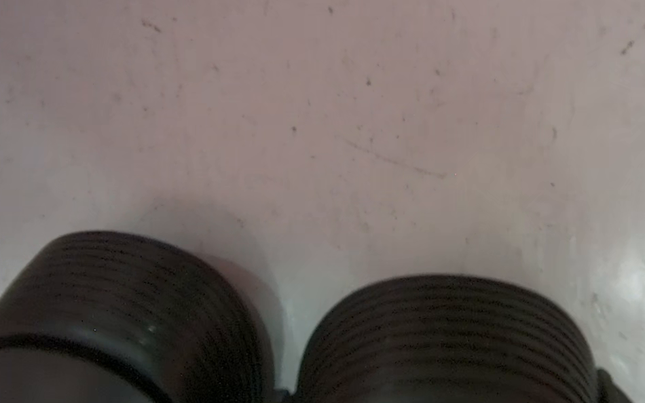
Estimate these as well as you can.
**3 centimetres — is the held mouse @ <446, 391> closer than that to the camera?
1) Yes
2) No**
2)

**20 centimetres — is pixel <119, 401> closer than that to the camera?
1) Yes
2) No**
1)

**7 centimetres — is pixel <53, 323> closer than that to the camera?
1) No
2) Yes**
1)

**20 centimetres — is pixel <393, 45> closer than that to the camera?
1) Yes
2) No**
1)

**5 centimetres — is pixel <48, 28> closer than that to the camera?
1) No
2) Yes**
1)

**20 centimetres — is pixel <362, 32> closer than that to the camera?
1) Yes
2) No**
1)

